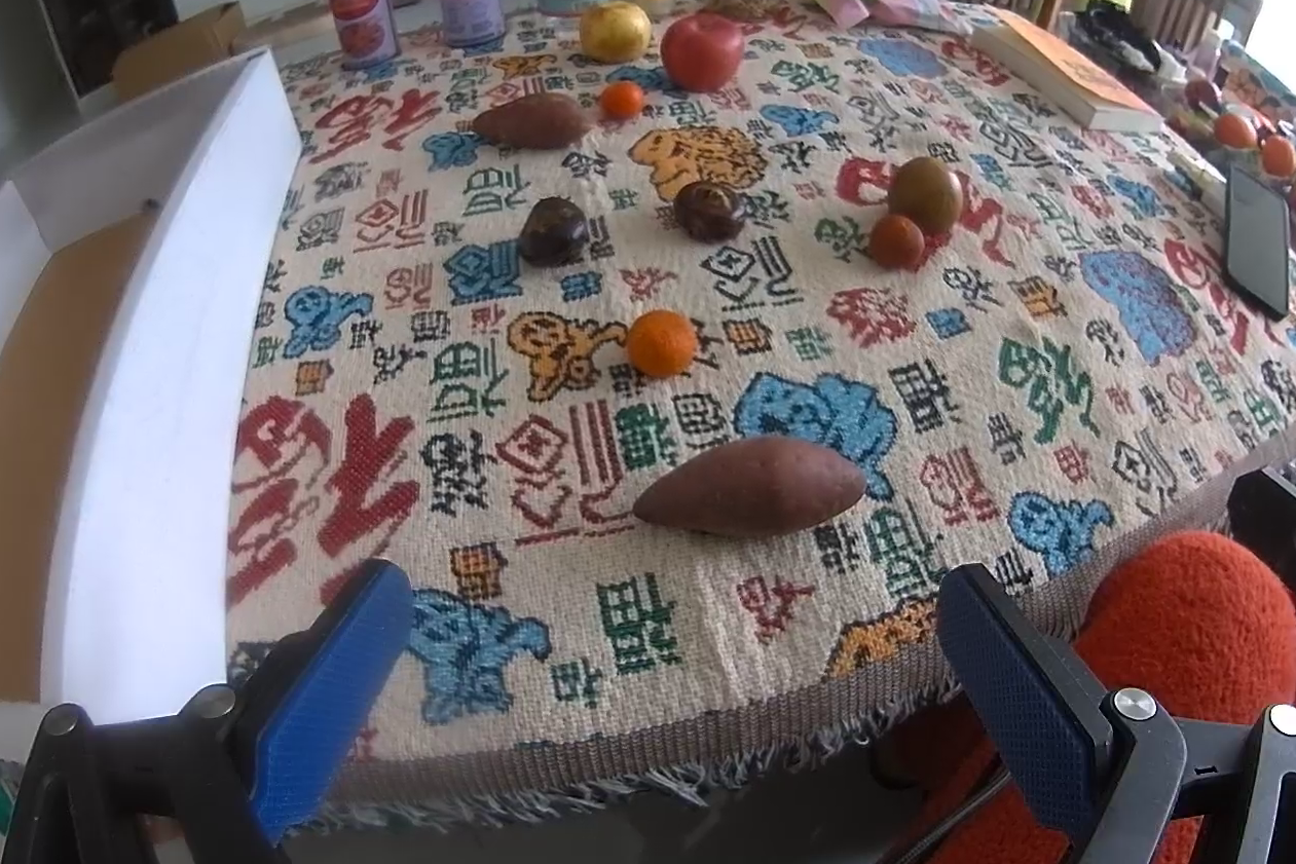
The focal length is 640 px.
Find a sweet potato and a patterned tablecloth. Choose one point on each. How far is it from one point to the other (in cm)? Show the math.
Sweet potato: at (749, 488), depth ~ 22.8 cm
Patterned tablecloth: at (1039, 363), depth ~ 30.8 cm
Difference in the image plane ~ 18.1 cm
Depth difference = 30.8 - 22.8 = 8.0 cm
Distance = sqrt(difference in the image plane**2 + depth difference**2) = sqrt(18.1**2 + 8.0**2) = 19.8 cm
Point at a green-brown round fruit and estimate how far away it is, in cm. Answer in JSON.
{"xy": [927, 194], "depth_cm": 34.6}
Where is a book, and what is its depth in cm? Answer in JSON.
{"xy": [1070, 73], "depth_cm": 49.7}
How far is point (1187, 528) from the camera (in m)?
0.246
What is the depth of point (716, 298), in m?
0.330
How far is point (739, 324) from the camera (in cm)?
32.0
